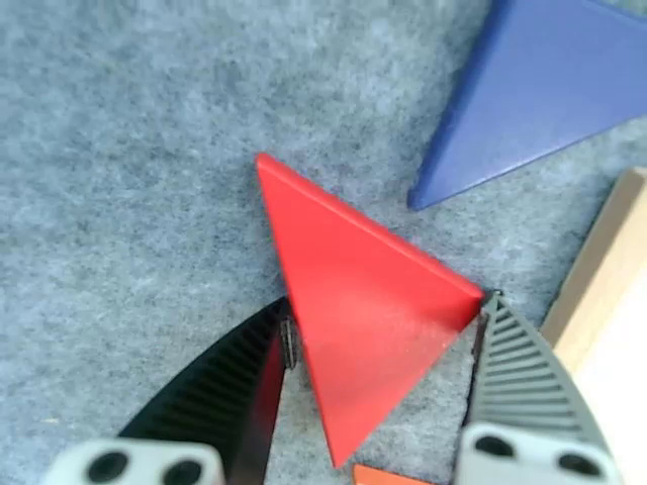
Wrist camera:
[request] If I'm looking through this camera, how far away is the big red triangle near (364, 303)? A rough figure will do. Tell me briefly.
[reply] About 4 inches from the camera.
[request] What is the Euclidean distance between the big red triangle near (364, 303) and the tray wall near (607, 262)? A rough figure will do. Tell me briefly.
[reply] About 2 inches.
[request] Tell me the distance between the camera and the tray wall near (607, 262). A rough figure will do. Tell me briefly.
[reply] Somewhere near 4 inches.
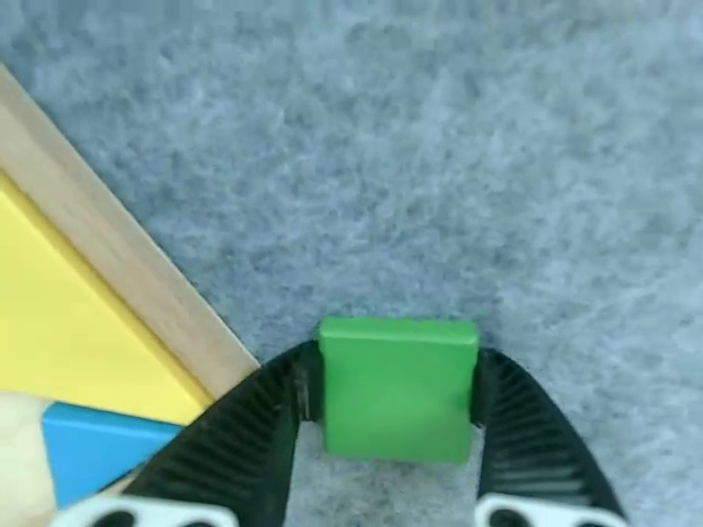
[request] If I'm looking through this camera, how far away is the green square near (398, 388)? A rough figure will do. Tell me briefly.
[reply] About 4 inches from the camera.
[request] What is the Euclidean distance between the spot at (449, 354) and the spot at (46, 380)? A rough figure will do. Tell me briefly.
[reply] About 4 inches.
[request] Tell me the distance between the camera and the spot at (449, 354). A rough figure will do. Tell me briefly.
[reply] Somewhere near 4 inches.
